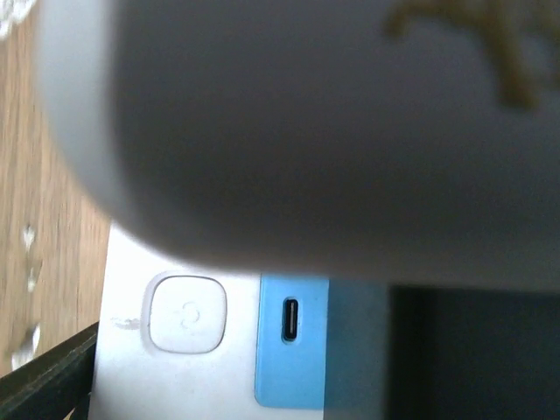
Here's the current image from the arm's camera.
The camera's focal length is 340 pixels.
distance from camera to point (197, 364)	6.6 centimeters.
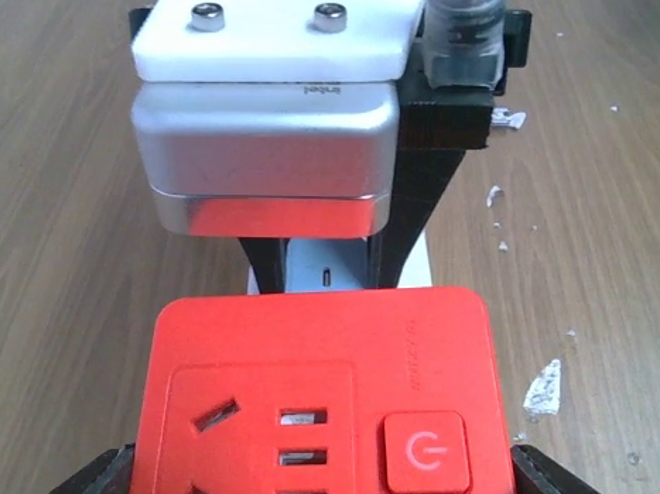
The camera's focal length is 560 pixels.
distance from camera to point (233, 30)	8.7 centimeters.
